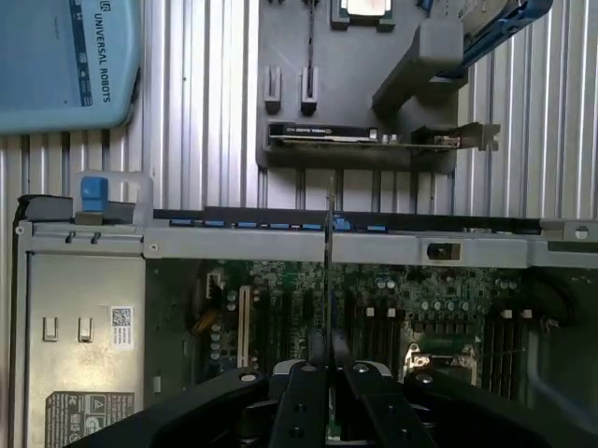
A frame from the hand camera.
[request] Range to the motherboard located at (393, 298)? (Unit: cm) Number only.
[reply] 36.8
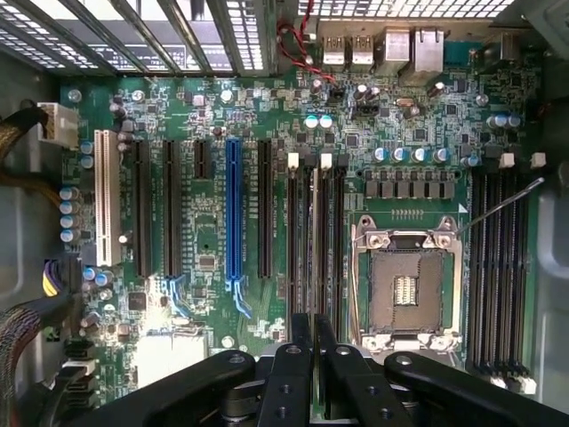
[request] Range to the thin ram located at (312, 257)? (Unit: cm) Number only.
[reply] 23.1
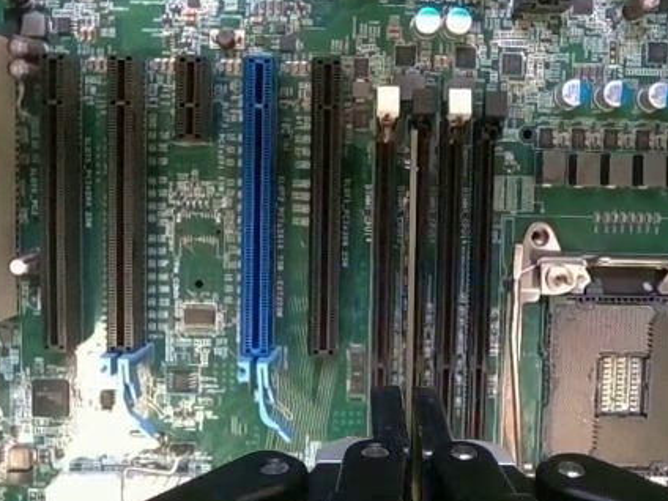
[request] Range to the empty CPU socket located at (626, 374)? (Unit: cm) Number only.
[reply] 19.7
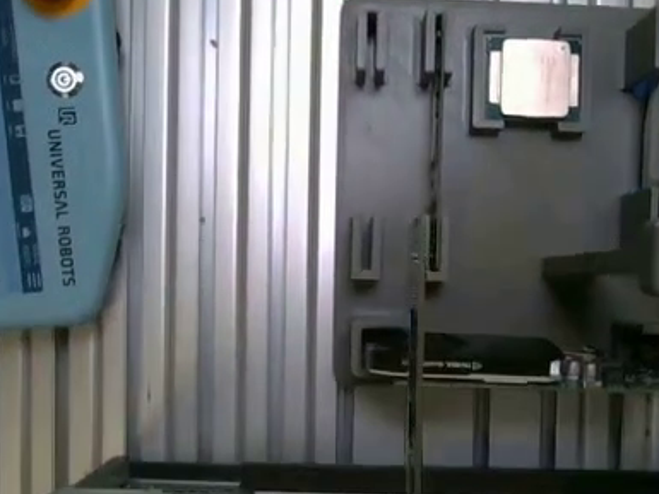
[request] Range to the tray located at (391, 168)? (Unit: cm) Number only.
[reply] 38.1
